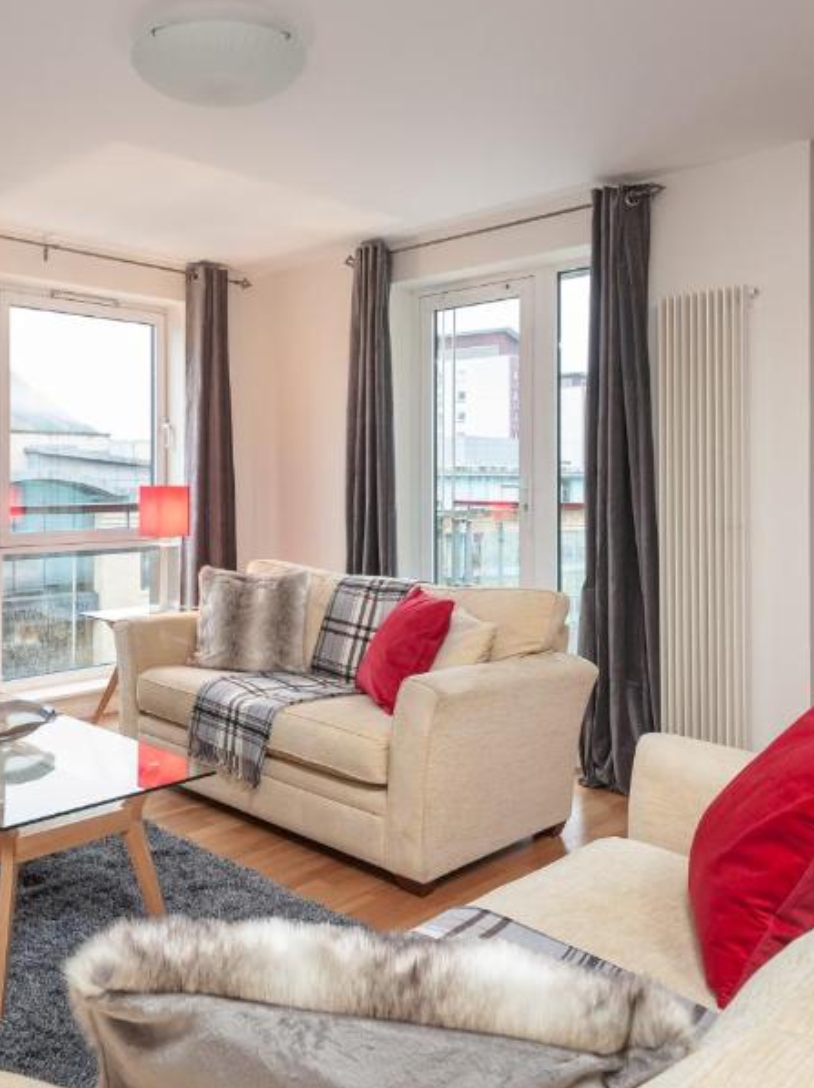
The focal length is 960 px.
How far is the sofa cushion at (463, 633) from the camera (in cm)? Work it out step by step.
Endpoints: (460, 605), (434, 670)
Real size ≈ 23.6 cm
Apparent size = √((460 − 434)² + (670 − 605)²) = 70 px
Distance = focal length × real size ÷ apparent size = 960 × 23.6 ÷ 70 = 323.7 cm
